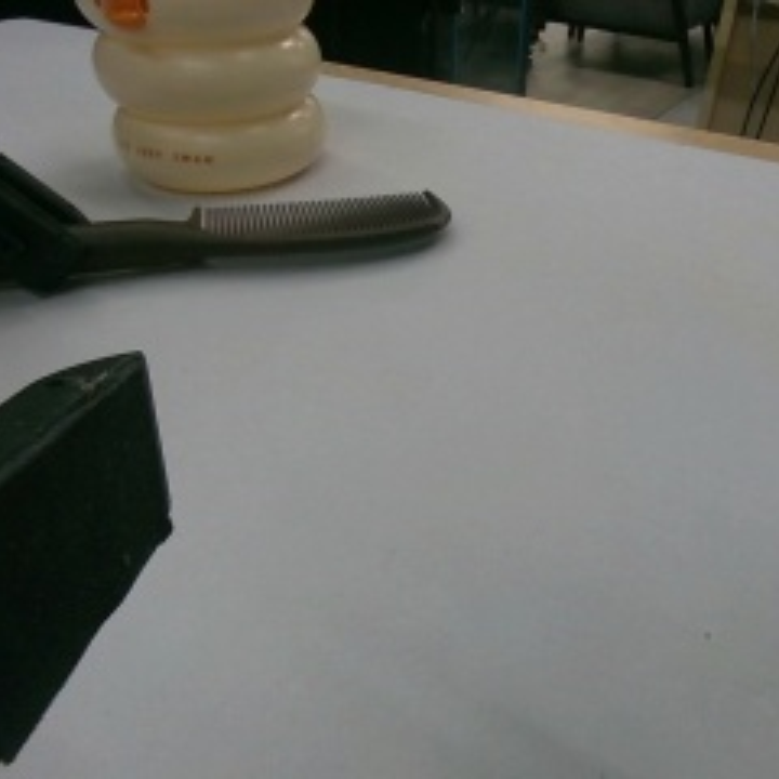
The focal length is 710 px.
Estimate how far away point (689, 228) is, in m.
0.319
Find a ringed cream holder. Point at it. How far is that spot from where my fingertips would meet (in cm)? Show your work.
Where the fingertips would meet: at (515, 429), depth ≈ 11.2 cm
Ringed cream holder: at (206, 63), depth ≈ 29.7 cm
Ahead = object depth − fingertip depth = 29.7 − 11.2 = 18.5 cm
Right of the fingertips ≈ -11.6 cm
Down from the fingertips ≈ -14.4 cm
Straight-line distance = √(ahead² + right² + down²) = √(18.5² + (-11.6)² + (-14.4)²) = 26.2 cm
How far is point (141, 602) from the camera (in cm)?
15.8
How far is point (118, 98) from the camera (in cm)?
31.5
